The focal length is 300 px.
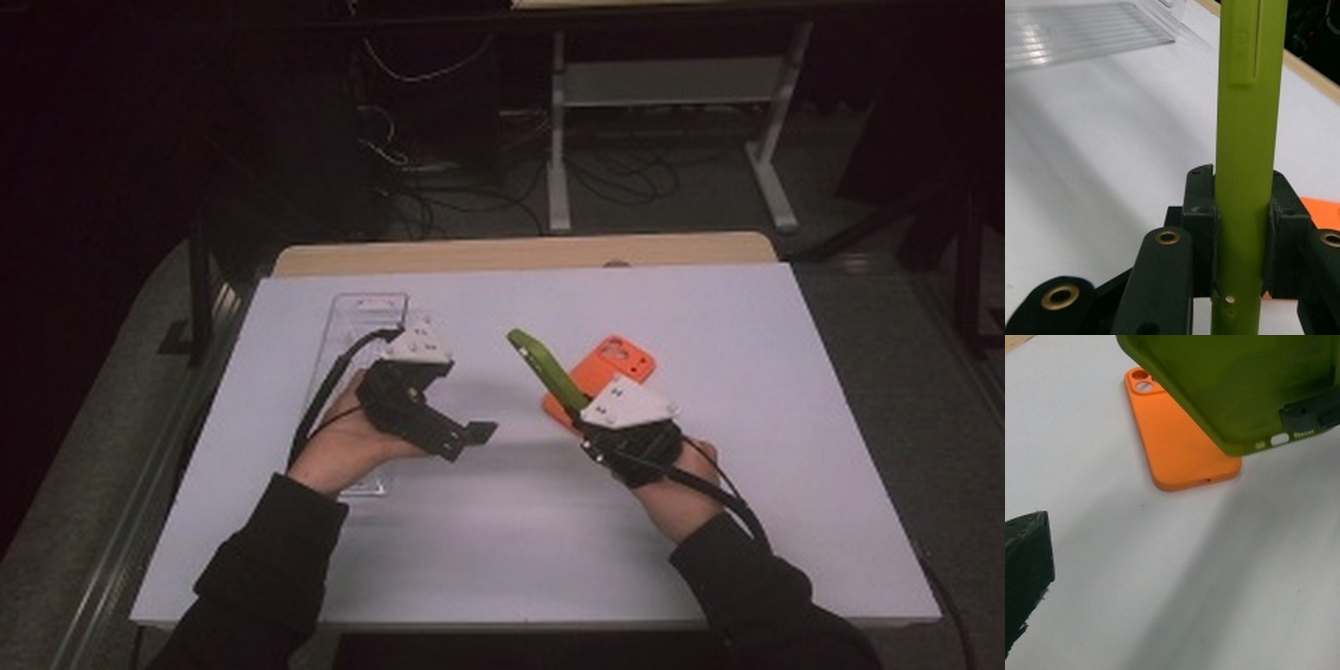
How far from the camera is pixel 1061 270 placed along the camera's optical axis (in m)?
0.165

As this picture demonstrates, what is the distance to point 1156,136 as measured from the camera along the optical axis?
0.805ft

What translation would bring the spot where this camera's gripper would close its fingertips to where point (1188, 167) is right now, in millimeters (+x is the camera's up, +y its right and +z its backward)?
(6, -8, -119)

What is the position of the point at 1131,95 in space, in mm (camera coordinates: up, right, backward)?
(63, -35, -272)

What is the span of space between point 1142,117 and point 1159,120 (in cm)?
1.4

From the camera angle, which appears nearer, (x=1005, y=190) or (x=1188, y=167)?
(x=1005, y=190)

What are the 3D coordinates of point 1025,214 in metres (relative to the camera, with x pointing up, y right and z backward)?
(-0.027, -0.083, -0.181)

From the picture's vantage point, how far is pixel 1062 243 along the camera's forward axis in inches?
6.85

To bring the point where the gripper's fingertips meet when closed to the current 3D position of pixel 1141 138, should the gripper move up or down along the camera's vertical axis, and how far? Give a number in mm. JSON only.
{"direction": "up", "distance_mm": 29}

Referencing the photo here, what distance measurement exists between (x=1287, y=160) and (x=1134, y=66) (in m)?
0.172

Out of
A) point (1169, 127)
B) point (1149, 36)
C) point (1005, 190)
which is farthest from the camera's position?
point (1149, 36)

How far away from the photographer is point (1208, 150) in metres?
0.247

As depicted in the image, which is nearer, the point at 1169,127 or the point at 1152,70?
the point at 1169,127

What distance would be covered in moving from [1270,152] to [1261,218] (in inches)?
0.69

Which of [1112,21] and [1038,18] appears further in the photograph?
[1112,21]

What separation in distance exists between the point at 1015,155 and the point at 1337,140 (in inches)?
11.39

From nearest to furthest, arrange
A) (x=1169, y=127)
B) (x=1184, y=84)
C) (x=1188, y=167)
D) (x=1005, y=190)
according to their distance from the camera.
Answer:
(x=1005, y=190), (x=1188, y=167), (x=1169, y=127), (x=1184, y=84)

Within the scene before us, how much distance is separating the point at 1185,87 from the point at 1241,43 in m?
0.237

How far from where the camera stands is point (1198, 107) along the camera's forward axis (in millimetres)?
281

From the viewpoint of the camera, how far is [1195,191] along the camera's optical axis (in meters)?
0.084

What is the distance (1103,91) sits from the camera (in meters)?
0.267

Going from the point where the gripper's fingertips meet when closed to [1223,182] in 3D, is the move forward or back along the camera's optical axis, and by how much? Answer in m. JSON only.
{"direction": "back", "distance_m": 0.034}

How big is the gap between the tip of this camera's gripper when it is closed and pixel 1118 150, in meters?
0.132

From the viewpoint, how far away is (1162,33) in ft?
1.157

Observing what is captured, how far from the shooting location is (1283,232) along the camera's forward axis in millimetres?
70

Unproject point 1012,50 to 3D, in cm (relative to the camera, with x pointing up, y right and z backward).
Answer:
(10.0, -13.6, -27.4)

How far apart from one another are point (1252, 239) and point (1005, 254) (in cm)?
14.0
